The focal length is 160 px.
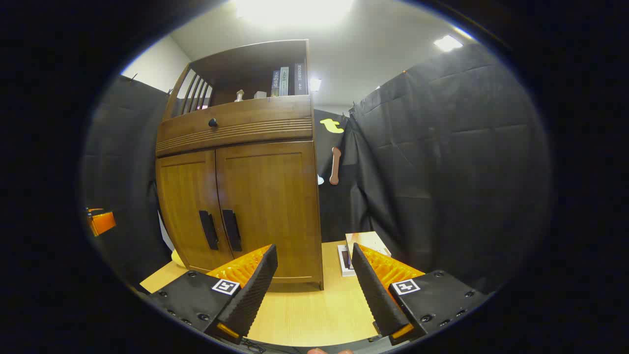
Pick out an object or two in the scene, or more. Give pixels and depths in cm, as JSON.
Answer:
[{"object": "cabinet", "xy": [241, 196], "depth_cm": 40.1}]

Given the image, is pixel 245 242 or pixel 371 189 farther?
pixel 371 189

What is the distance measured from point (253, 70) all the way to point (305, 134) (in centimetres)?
62.4

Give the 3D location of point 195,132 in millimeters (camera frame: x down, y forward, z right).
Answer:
(-170, 366, -376)

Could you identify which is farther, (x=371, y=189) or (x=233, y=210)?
(x=371, y=189)

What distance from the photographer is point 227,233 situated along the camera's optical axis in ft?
1.246

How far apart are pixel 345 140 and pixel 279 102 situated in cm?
106.1

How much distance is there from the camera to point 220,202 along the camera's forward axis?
39.4 centimetres

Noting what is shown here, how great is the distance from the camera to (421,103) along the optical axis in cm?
68.8

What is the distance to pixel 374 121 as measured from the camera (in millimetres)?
1158

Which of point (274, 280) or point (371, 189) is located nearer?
point (274, 280)

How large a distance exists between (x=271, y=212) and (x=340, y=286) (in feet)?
1.536

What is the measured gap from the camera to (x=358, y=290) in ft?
1.537

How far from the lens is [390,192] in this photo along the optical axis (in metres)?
1.061

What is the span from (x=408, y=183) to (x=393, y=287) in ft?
3.300

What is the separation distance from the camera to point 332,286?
51.8cm

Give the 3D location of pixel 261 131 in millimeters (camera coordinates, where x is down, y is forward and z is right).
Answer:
(-154, 391, -148)

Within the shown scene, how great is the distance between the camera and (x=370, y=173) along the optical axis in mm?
1265
